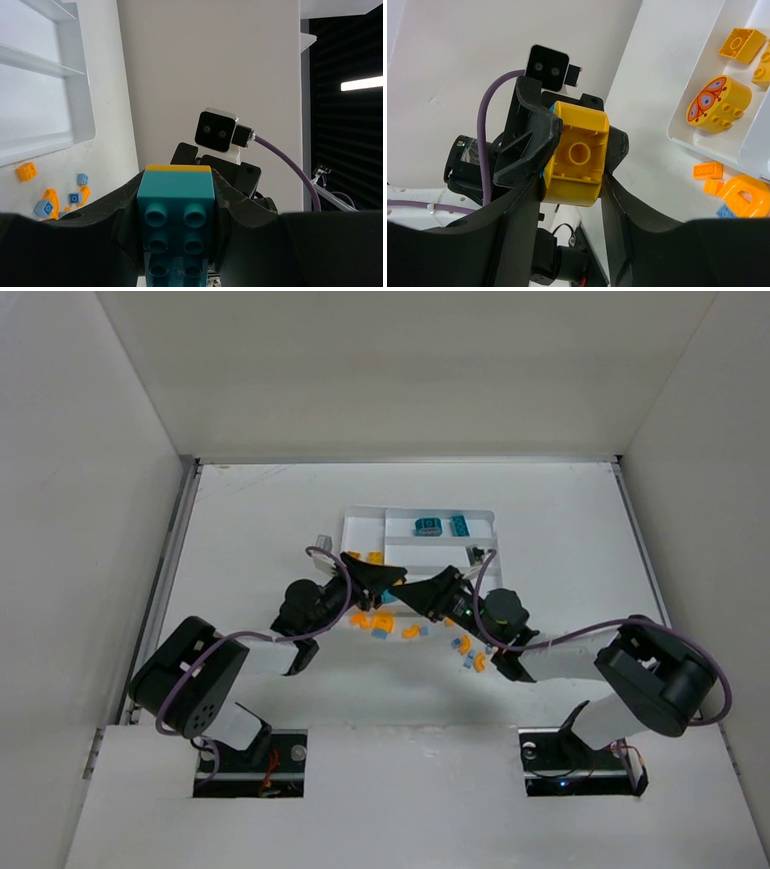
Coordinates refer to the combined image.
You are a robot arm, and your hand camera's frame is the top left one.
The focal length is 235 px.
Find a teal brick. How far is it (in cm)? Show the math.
Position in the image: (176, 191)
Edge pixels: (140, 225), (212, 225)
Apparent size = 212 - 140 = 72 px
Physical size ≈ 3.3 cm
Depth = focal length * physical size / apparent size = 235 * 3.3 / 72 = 10.8 cm
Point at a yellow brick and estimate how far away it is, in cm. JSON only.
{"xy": [178, 168], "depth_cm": 12.1}
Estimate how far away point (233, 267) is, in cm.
8.2
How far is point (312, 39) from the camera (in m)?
1.33
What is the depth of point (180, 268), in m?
0.12
